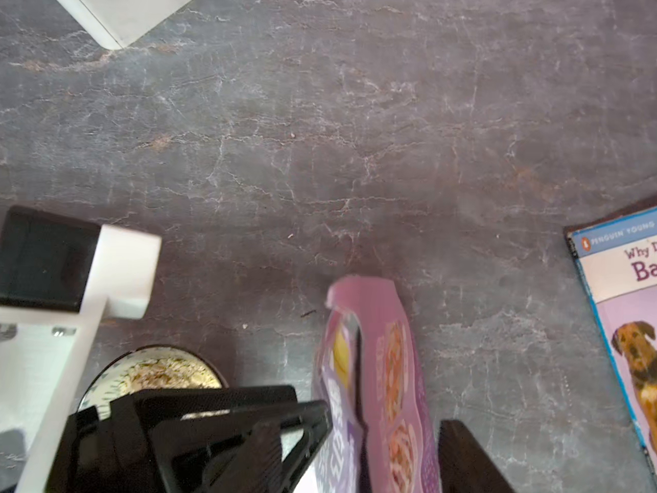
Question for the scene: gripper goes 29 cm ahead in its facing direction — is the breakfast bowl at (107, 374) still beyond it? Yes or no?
no

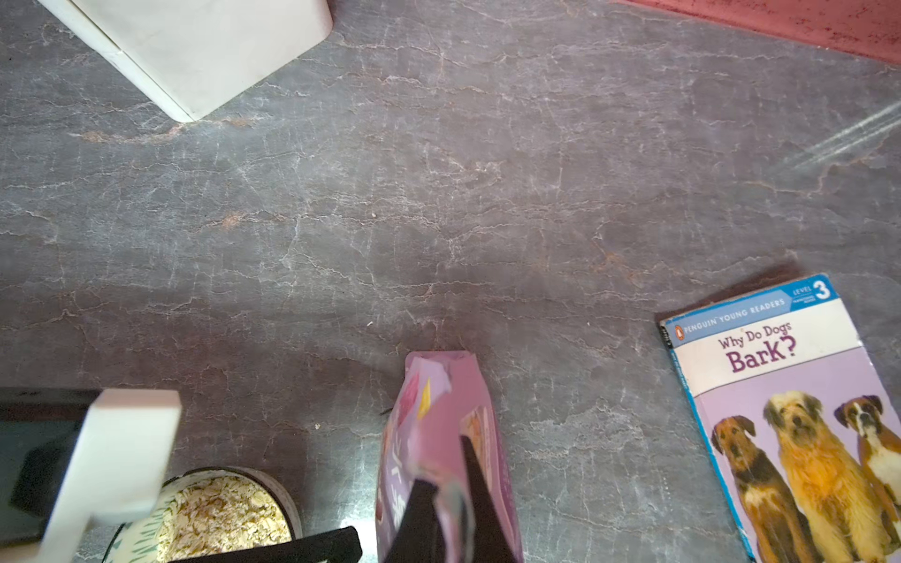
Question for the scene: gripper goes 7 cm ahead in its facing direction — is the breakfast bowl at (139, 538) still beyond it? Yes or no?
no

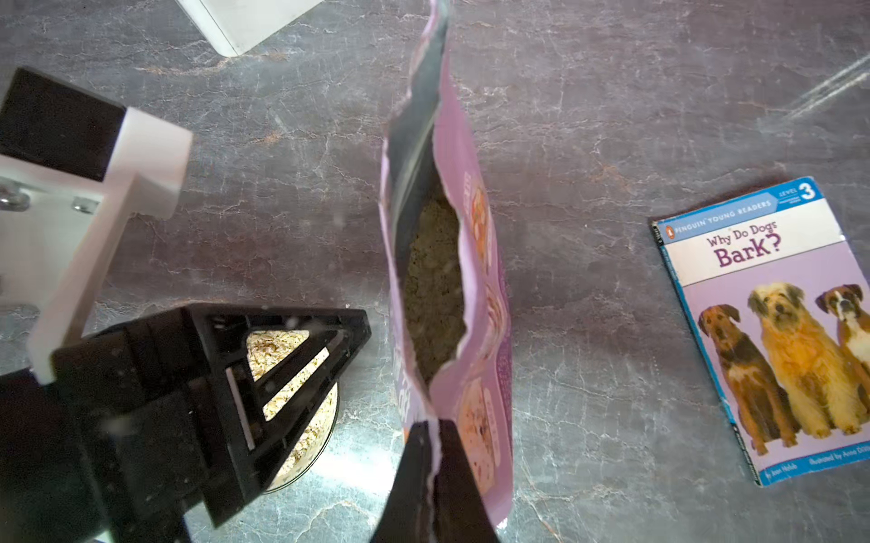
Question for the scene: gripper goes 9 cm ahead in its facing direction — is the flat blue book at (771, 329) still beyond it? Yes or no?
yes

